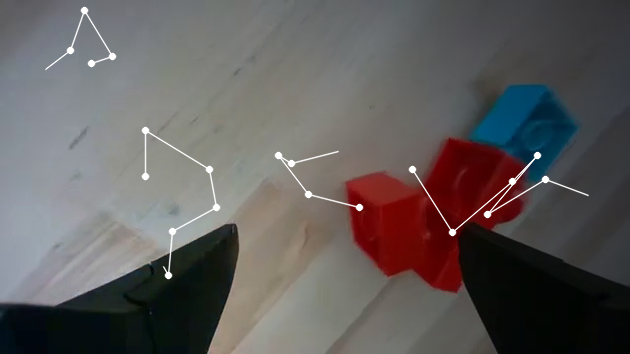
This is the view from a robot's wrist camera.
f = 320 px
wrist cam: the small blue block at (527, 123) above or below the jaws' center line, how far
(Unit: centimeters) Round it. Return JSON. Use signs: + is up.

{"up_cm": 3}

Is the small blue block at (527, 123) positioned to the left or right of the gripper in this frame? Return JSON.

{"result": "right"}

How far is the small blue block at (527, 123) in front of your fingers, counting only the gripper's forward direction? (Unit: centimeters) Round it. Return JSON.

{"result_cm": 4}

